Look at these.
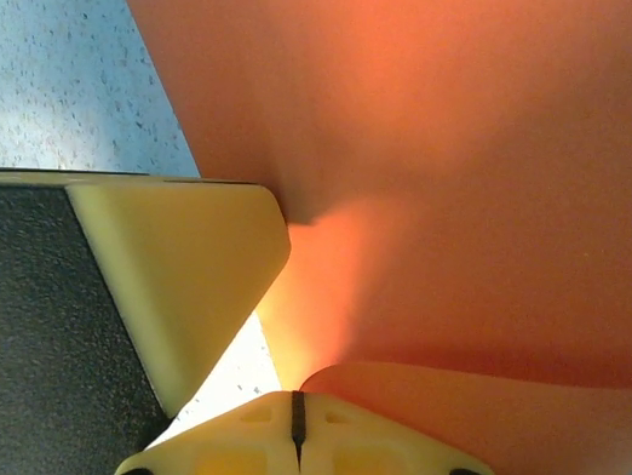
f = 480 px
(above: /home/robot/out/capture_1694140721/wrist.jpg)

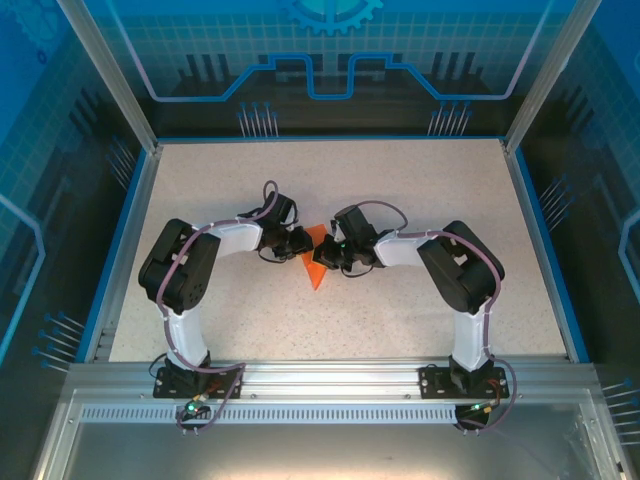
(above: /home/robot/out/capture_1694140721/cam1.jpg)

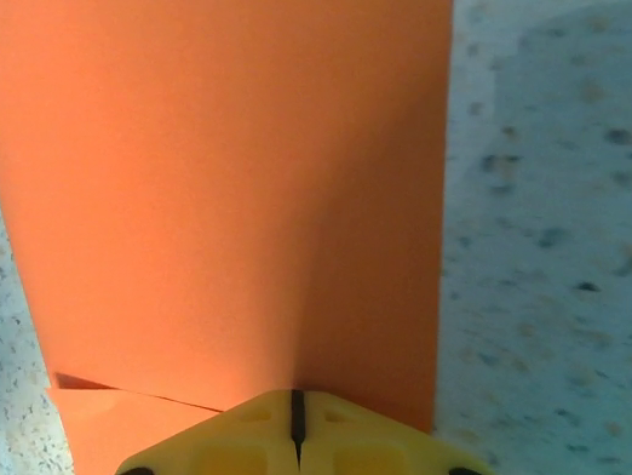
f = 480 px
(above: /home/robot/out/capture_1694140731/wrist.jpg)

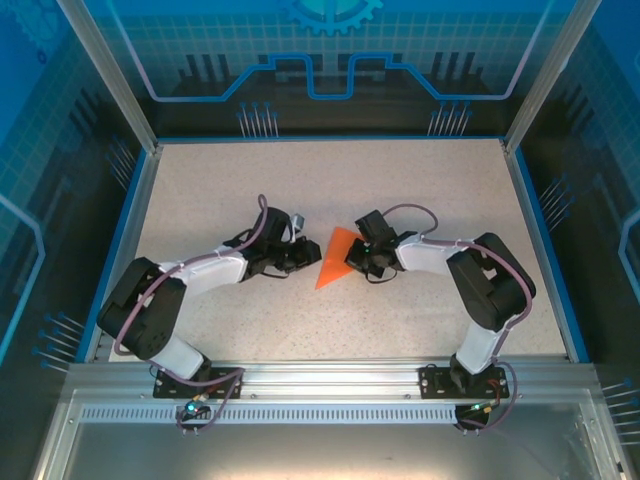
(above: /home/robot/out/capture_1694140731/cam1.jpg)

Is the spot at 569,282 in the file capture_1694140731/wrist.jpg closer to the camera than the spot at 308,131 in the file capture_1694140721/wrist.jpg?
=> yes
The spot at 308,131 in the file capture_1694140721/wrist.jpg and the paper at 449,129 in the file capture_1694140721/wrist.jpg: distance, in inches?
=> 1.2
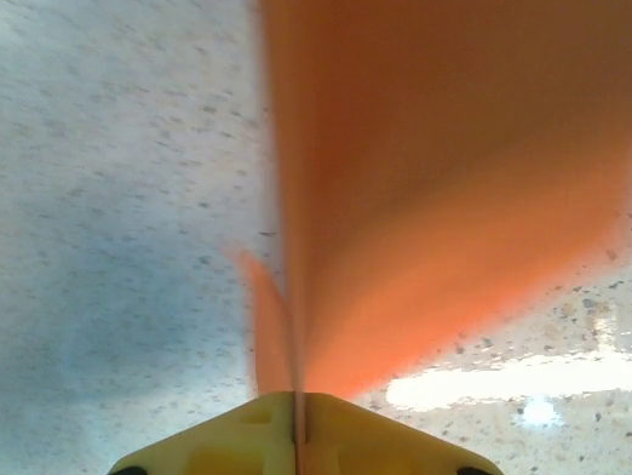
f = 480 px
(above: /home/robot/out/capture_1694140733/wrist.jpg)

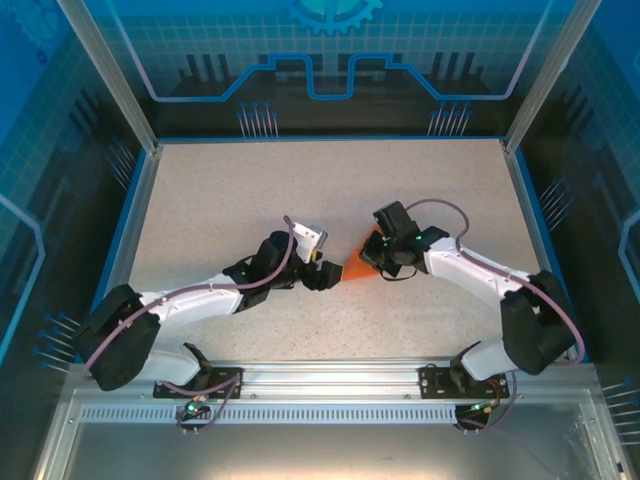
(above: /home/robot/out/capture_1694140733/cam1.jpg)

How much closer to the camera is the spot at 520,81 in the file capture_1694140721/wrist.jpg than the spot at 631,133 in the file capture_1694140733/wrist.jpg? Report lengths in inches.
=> 2.3
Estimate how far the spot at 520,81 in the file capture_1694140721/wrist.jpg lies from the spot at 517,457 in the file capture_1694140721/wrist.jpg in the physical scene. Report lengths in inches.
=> 2.2
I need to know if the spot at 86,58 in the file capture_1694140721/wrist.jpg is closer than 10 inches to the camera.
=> yes
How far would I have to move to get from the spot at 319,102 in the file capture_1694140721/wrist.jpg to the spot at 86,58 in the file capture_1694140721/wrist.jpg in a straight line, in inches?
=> 4.3
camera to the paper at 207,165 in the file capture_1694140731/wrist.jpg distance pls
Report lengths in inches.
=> 3.6
